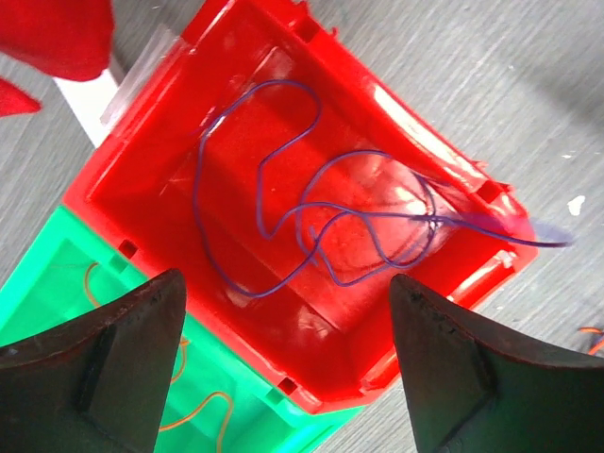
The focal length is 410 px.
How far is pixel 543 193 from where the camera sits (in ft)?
0.735

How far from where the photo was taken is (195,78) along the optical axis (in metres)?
0.166

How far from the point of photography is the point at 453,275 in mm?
203

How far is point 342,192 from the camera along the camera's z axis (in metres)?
0.231

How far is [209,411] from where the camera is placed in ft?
0.883

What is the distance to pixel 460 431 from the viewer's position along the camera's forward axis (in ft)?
0.285

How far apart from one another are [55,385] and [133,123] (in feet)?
0.374

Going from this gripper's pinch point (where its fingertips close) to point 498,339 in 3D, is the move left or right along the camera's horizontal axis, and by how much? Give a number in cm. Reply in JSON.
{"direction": "right", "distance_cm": 4.7}

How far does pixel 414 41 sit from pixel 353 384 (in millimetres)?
179

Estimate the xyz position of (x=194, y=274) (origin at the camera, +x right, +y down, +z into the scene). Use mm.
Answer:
(-48, 21, 180)

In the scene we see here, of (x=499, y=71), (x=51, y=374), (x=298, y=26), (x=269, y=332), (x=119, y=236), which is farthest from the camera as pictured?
(x=499, y=71)

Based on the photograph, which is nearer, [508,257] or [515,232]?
[515,232]

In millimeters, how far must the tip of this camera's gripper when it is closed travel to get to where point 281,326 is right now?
60

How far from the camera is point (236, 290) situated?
197 mm

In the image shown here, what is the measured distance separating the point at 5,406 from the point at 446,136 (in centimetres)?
21.8

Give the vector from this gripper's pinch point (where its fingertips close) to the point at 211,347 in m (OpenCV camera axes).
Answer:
(-0.033, 0.034, 0.026)

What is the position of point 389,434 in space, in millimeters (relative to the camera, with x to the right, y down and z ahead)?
(57, 136, 266)

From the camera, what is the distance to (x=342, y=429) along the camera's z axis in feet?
0.881

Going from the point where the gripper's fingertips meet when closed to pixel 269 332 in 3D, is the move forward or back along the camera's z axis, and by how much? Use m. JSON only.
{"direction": "forward", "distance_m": 0.039}

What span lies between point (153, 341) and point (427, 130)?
4.53 inches

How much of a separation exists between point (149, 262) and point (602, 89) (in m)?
0.237

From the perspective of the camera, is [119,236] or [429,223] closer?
[119,236]

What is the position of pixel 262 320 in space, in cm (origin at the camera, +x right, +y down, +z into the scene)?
(-1.9, 4.4, 19.2)

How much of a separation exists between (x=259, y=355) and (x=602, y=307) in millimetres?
200

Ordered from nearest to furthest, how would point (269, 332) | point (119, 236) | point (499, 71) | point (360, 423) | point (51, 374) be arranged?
point (51, 374) < point (119, 236) < point (269, 332) < point (499, 71) < point (360, 423)

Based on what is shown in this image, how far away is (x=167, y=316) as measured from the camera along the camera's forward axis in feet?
0.413

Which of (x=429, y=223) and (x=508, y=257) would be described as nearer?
(x=508, y=257)
